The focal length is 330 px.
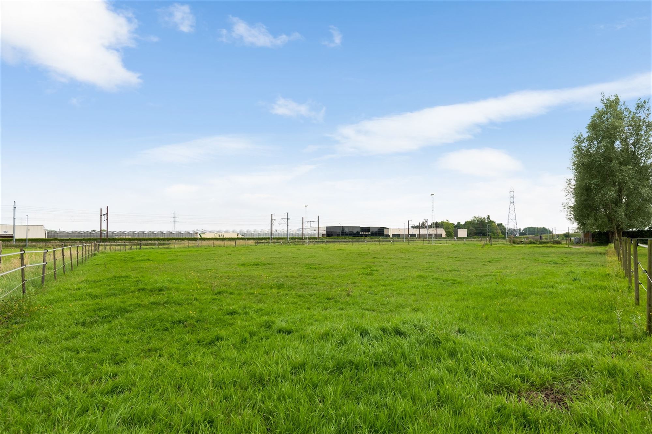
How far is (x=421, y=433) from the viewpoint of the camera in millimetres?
3203

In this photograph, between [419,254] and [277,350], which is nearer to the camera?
[277,350]

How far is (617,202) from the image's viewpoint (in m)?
30.3

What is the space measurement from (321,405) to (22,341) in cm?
590

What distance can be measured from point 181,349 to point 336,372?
2.79 meters

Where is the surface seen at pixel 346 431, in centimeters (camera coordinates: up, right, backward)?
(-213, 20, -329)

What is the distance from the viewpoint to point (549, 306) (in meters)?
8.16

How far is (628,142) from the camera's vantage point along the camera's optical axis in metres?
30.5

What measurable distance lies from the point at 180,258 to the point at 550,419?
27191 mm

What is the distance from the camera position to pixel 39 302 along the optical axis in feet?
28.6

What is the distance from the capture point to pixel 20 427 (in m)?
3.39

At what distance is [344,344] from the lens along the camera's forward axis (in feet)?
18.2

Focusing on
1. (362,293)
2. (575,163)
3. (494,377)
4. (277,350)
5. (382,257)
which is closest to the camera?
(494,377)

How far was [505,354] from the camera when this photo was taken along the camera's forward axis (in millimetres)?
5000

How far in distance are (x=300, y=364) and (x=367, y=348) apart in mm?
1140

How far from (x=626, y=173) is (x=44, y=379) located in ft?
128

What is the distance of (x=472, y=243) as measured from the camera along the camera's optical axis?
186ft

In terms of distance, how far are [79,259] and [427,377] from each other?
25.6 meters

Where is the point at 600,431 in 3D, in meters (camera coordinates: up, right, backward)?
(-2.10, 2.69, -3.25)

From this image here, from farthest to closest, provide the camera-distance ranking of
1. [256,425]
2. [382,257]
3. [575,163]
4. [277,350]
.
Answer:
[575,163]
[382,257]
[277,350]
[256,425]

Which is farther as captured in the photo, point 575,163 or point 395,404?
point 575,163

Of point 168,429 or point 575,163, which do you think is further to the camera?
point 575,163

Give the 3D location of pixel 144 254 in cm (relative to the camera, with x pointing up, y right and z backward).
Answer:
(-345, -1686, -3078)
